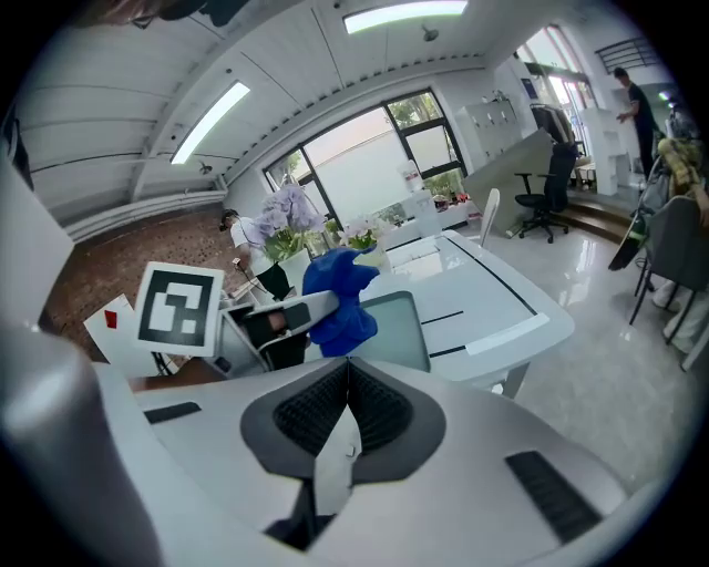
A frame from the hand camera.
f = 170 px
For this image, determine the depth of the surface at [301, 388]. [m] Digits only.
=> 0.07
Can you tell how far the surface at [355, 191] is from the camera (m)? Digits only.
=> 2.87
Find the distance between the surface at [218, 250] and the camera. [m] Digits only.
=> 2.70
The surface at [451, 237] further away than the surface at [297, 239]? Reply YES or NO.
=> YES.
